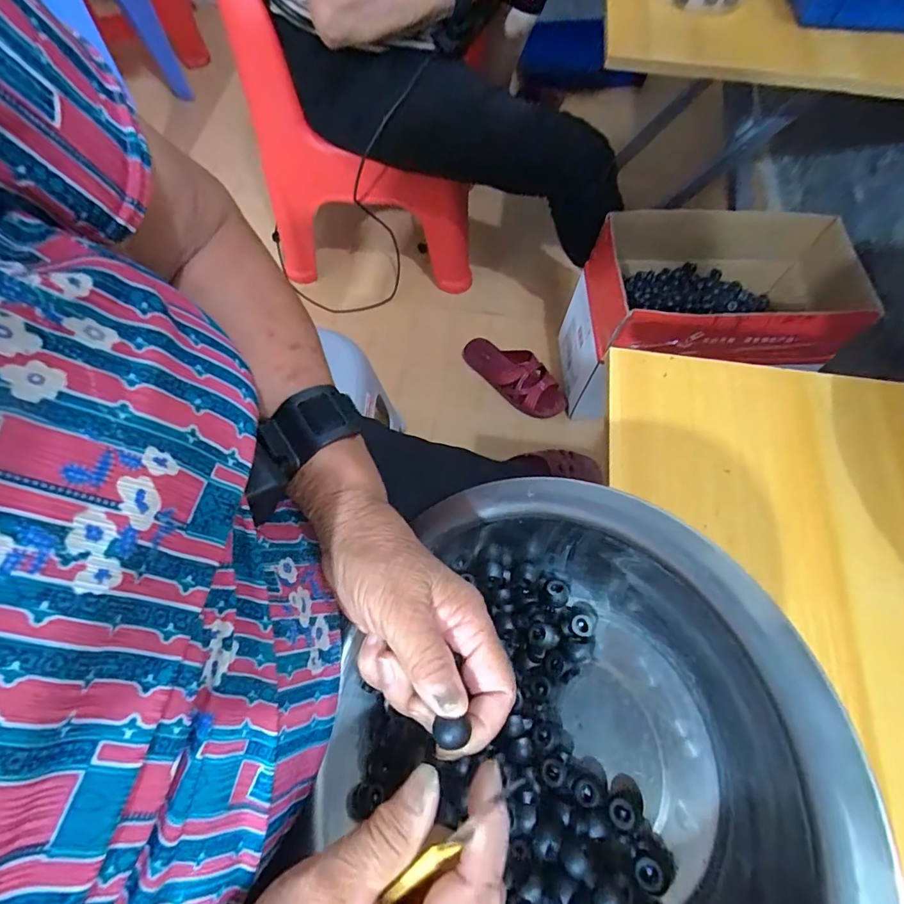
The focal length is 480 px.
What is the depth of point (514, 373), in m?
0.944
